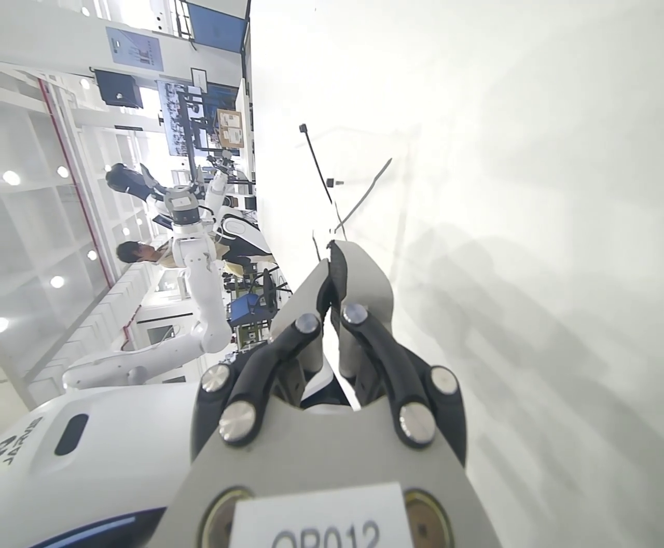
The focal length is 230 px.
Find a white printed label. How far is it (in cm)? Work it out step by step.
Pixel: (356, 516)
Opposite edges: (234, 515), (405, 515)
Apparent size = 405 − 234 = 171 px
Physical size ≈ 3.2 cm
Distance = focal length × physical size / apparent size = 230 × 3.2 / 171 = 4.3 cm
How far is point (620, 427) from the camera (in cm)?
6.2
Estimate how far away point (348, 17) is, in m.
0.170
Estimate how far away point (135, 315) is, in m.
4.310
